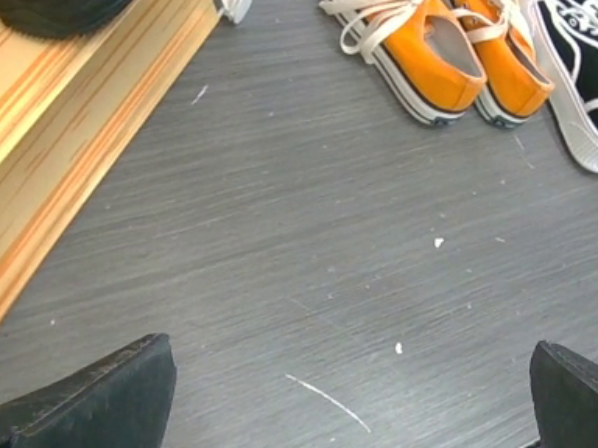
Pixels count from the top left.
> Between pixel column 70, row 184 and pixel column 363, row 5, how much farther out is the latter?
Roughly 0.099 m
> Between pixel column 56, row 91 and pixel column 167, row 269, how much farther out is the latter?
Roughly 0.135 m
> Between pixel column 349, row 364 and pixel column 520, row 182, how much farther out is the latter?
Roughly 0.110 m
